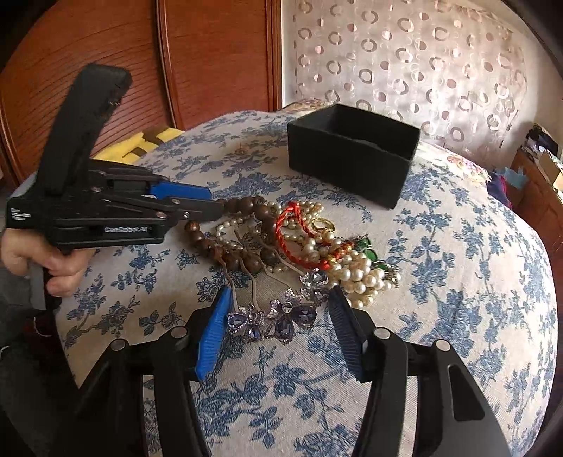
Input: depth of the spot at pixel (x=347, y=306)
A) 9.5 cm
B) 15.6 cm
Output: A)
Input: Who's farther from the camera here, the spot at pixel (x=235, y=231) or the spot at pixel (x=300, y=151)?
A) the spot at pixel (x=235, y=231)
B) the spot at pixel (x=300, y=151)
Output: B)
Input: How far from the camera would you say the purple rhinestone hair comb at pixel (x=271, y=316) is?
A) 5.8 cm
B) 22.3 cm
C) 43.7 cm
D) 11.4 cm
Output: D)
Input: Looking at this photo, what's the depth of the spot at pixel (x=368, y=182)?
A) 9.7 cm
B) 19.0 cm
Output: B)
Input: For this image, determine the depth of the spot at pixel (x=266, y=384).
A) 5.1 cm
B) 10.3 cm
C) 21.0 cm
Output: B)
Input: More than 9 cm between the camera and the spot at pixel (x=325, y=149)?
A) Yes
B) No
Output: A)
